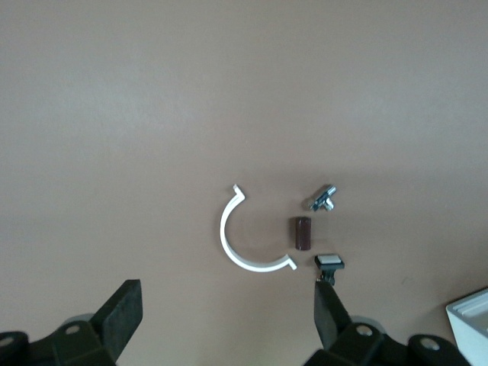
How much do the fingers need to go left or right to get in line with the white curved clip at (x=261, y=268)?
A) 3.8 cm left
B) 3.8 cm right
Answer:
B)
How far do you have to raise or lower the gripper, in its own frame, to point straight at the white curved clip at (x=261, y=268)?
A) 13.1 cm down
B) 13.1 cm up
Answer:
A)
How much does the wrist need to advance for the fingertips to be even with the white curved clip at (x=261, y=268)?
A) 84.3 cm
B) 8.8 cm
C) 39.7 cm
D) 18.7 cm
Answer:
C)
